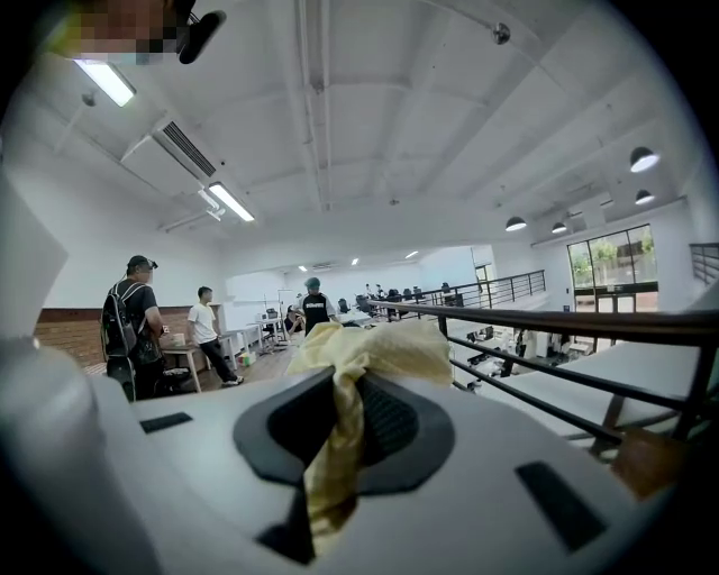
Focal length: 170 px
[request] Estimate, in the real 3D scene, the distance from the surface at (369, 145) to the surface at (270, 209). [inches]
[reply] 94.4 in
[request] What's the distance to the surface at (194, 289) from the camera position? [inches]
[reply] 106.1 in
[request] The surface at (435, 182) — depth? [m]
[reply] 3.318 m
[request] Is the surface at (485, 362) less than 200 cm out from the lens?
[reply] No
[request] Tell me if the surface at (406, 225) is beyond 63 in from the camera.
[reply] Yes
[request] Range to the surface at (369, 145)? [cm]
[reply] 226.4 cm
